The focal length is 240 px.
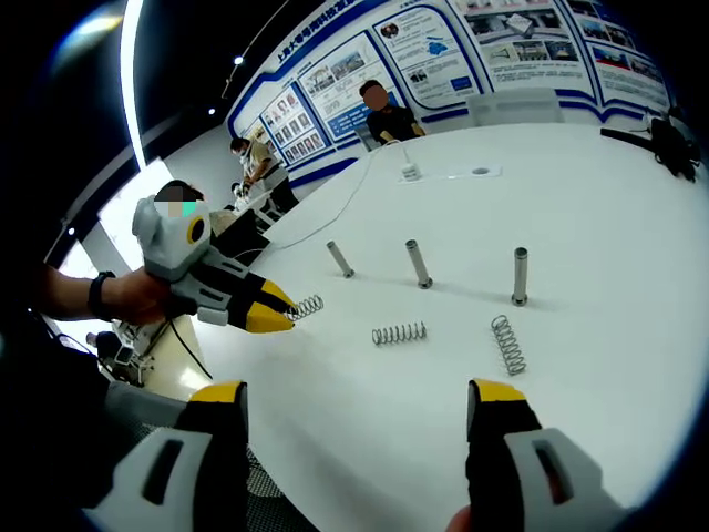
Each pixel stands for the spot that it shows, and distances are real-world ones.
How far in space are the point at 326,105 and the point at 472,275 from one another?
2941mm

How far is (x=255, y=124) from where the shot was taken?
317.9 cm

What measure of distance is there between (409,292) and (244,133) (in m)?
4.854

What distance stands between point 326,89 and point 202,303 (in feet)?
9.586

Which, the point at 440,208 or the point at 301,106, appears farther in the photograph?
the point at 301,106

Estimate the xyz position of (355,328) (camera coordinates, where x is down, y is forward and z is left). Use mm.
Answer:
(60, 255, 4)

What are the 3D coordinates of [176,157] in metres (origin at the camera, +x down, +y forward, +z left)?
(-2.299, 3.100, 3.583)

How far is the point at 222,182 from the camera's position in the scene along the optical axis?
390.5cm

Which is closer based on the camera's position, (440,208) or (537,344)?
(537,344)

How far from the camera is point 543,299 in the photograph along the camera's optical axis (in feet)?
0.547

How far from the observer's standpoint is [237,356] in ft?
1.023

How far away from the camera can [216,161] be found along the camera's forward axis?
3732 mm

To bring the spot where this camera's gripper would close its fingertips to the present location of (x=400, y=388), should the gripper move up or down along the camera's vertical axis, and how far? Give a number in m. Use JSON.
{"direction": "down", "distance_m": 0.034}

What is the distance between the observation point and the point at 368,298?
283 mm

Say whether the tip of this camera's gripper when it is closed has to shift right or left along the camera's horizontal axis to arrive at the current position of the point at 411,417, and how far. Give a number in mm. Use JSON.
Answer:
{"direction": "right", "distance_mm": 37}

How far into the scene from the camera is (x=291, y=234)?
0.620 m

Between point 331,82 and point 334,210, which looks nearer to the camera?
point 334,210

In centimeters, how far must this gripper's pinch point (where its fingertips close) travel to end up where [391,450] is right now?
7.5

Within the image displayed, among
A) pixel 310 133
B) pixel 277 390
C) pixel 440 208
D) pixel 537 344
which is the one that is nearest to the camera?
pixel 537 344

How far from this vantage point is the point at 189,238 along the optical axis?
0.557ft

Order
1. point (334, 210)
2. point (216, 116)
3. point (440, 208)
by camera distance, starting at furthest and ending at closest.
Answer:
point (216, 116), point (334, 210), point (440, 208)

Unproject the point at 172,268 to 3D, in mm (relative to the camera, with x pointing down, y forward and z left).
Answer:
(-5, 159, 166)

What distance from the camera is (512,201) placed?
29.4 cm

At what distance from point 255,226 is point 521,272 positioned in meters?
0.654

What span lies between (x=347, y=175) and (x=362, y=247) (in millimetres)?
614

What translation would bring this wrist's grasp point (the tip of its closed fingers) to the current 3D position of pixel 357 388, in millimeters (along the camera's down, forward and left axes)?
(42, 70, 6)

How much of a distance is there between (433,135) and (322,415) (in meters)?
1.102
